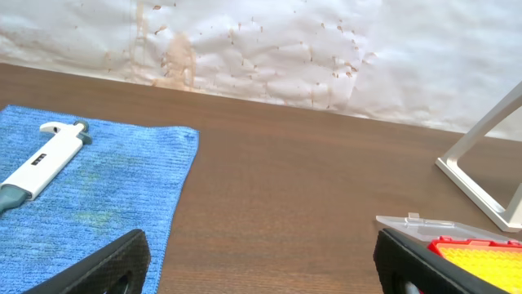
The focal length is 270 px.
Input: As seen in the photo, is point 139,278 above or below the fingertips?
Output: Below.
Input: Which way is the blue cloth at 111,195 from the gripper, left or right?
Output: Left.
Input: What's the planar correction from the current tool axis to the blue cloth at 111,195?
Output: Left by 179mm, down by 111mm.
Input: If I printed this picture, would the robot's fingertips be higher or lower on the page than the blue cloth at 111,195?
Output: Lower.
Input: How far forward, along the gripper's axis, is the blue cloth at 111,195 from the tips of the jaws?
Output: 166mm.
